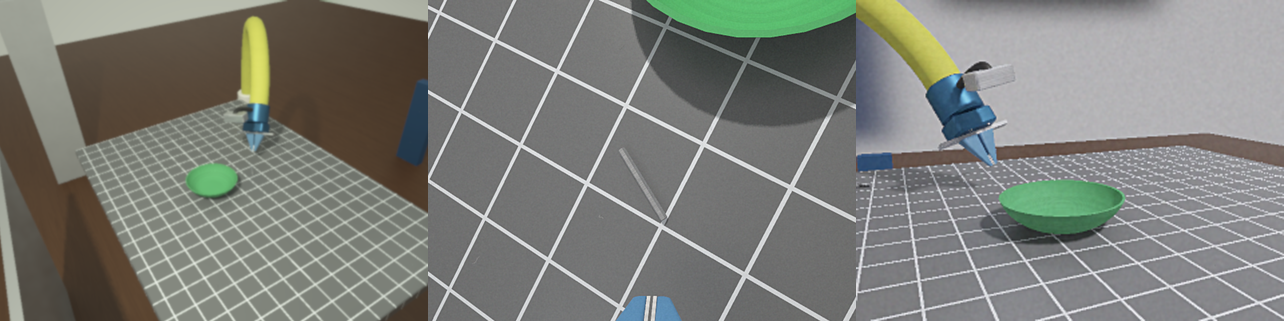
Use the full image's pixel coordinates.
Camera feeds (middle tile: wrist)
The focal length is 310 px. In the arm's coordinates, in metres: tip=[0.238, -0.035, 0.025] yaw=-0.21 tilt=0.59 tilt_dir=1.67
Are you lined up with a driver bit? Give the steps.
Driver bit: at (642, 184)
Going straight down, the gripper lands at: (675, 270)
Offset right in the picture ≈ -0.017 m
Offset up in the picture ≈ 0.043 m
Picture right, in the arm's axes = (cos(yaw), sin(yaw)) = (cos(-0.21), sin(-0.21)) = (0.978, -0.208)
Picture up, in the arm's axes = (-sin(yaw), cos(yaw)) = (0.208, 0.978)
Move = offset right × picture right + offset up × picture up = -0.017 × (0.978, -0.208) + 0.043 × (0.208, 0.978) = (-0.008, 0.046) m
Goal = tip + move = (0.238, -0.035) + (-0.008, 0.046) = (0.230, 0.011) m
Distance to move = √((-0.008)² + 0.046²) = 0.047 m
Lined up (within 0.02 m)? 0.047 ≥ 0.02, so no
